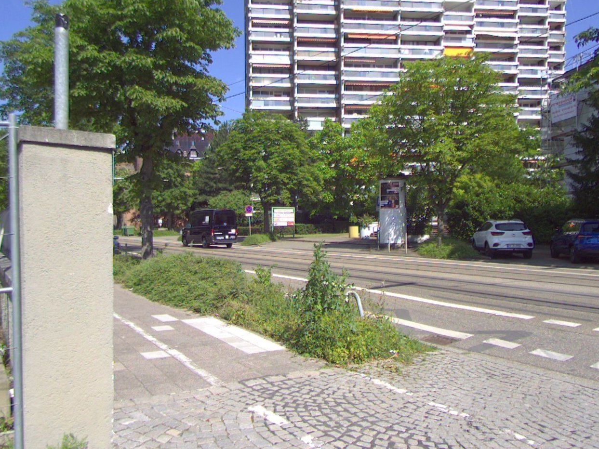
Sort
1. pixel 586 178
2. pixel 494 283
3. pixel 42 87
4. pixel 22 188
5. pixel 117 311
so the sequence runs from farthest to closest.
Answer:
pixel 586 178
pixel 494 283
pixel 117 311
pixel 42 87
pixel 22 188

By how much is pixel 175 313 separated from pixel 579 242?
15744 mm

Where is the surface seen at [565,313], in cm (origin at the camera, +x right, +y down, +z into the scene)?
(442, 144, 811)

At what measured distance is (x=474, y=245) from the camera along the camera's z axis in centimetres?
2132

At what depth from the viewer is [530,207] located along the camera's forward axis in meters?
26.3

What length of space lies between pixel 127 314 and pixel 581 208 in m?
24.0

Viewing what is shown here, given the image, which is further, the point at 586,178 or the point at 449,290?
the point at 586,178

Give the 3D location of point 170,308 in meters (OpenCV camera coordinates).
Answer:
(-2.35, 1.47, 8.53)

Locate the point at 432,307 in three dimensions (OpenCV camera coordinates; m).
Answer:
(2.47, 1.50, 8.98)

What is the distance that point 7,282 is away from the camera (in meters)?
2.44

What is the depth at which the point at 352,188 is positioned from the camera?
5368 centimetres

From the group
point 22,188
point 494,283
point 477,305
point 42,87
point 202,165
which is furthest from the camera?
point 202,165

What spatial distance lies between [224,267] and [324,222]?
138ft

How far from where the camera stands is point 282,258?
63.4ft

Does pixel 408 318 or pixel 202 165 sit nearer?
pixel 408 318

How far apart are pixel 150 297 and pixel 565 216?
22.9m

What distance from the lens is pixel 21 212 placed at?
2458 mm

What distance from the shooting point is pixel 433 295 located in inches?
399

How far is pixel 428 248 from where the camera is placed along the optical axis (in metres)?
22.7

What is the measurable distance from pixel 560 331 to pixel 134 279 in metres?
8.87

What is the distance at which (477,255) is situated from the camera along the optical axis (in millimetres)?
20461

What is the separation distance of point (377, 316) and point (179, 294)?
12.9 feet

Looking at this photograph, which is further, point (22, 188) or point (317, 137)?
point (317, 137)
